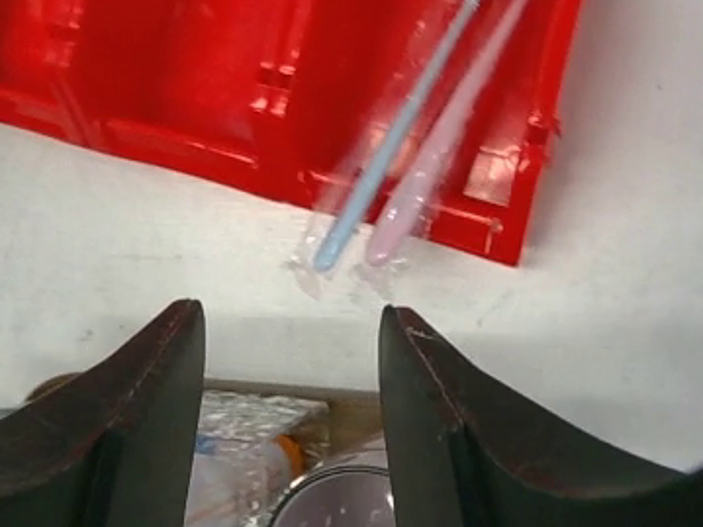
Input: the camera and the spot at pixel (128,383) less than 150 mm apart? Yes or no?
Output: Yes.
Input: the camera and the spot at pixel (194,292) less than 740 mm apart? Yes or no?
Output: Yes.
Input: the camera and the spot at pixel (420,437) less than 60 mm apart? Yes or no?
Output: No.
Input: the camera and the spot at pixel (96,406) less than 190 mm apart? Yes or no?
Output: Yes.
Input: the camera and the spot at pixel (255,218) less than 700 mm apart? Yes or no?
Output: Yes.
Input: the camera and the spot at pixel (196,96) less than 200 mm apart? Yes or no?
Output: No.
